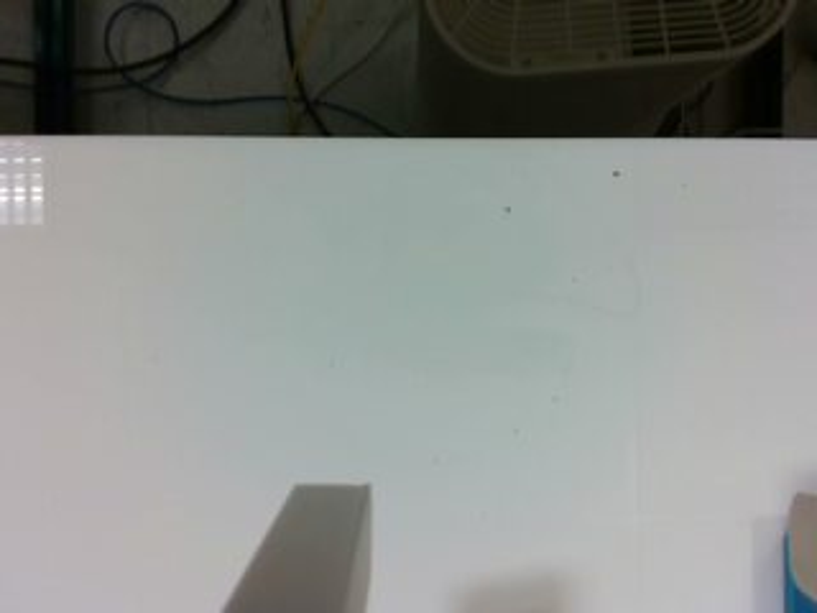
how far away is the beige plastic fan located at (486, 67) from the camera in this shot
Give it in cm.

Roughly 84.0 cm

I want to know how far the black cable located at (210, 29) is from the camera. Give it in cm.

Roughly 129.7 cm

